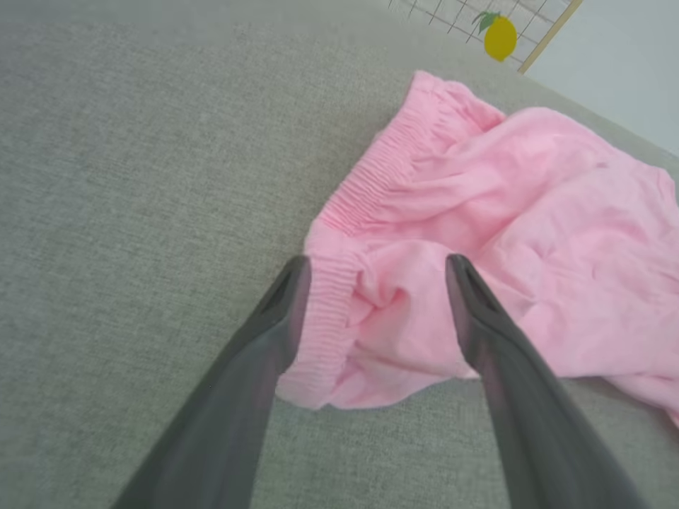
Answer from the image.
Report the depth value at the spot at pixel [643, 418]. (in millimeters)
Roughly 185 mm.

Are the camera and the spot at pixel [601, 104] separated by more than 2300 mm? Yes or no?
No

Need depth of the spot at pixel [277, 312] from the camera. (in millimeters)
The spot at pixel [277, 312] sits about 85 mm away.

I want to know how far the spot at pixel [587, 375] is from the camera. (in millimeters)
Approximately 161 mm.

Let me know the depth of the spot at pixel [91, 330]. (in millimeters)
It's 131 mm away.

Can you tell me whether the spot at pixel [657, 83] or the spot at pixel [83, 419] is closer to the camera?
The spot at pixel [83, 419] is the nearer one.

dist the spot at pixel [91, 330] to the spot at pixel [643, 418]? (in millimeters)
Close to 282 mm.

